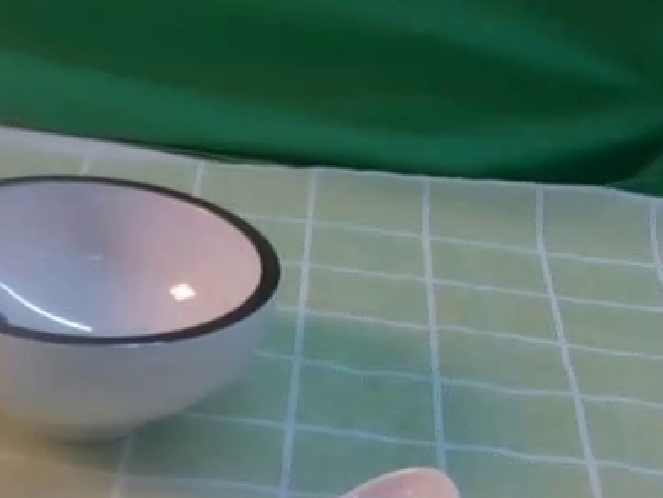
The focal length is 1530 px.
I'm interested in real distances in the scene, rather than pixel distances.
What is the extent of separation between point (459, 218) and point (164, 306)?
186 millimetres

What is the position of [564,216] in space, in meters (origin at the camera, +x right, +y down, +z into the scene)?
(0.094, -0.013, 0.620)

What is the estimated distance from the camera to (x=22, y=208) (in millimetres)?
461

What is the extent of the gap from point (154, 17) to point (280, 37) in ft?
0.183

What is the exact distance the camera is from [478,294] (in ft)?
1.804

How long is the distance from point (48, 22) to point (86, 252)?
239 mm

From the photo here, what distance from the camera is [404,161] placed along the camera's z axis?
664mm

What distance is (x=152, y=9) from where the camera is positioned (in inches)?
26.30

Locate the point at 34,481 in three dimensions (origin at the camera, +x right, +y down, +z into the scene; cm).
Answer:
(-8.0, 6.3, 40.7)

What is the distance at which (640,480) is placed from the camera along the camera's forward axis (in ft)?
1.457

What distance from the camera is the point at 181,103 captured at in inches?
26.66

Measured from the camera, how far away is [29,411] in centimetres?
40.6

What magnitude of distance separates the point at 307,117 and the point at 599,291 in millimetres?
176

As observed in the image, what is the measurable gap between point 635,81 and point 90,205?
0.962 ft

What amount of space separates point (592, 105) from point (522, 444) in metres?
0.255

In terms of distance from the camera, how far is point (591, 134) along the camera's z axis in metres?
0.675

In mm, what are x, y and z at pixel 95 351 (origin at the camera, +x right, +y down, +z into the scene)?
(-61, 26, 389)

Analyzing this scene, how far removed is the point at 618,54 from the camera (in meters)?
0.668
